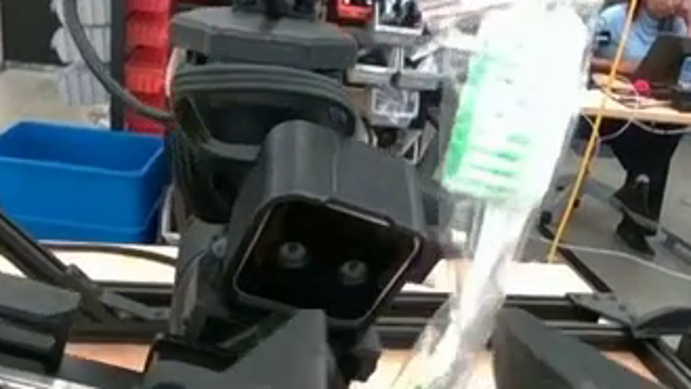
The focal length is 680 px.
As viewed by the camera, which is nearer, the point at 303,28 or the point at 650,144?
the point at 303,28

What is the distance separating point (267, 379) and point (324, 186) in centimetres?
10.1

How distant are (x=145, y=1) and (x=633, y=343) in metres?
2.159

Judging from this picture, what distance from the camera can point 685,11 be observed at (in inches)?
118.54

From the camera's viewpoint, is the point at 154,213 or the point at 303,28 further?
the point at 154,213

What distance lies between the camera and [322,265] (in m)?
0.188

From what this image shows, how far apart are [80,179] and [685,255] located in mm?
2532

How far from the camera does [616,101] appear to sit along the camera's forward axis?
231.4 cm

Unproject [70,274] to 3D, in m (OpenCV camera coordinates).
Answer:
(-0.224, 0.065, 0.547)

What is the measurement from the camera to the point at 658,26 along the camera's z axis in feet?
9.620

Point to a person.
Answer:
(654, 17)

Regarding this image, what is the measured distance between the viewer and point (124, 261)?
0.690 m

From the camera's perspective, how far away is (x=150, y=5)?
7.856 feet

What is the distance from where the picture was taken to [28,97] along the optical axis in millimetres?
3795

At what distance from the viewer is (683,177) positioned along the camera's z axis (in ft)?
13.172

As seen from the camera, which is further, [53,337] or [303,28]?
[303,28]

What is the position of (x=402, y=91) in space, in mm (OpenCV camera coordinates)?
(179, -324, 2171)
